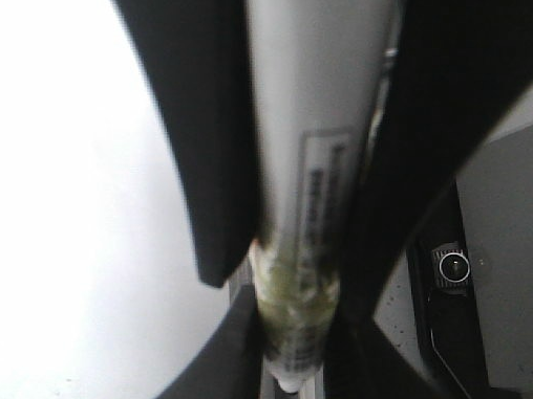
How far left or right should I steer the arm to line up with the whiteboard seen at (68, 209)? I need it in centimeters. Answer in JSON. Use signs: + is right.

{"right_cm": -9.3}

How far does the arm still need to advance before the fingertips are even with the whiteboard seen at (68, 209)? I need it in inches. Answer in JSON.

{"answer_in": 3.9}

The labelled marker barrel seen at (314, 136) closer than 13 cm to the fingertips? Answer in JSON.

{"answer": true}

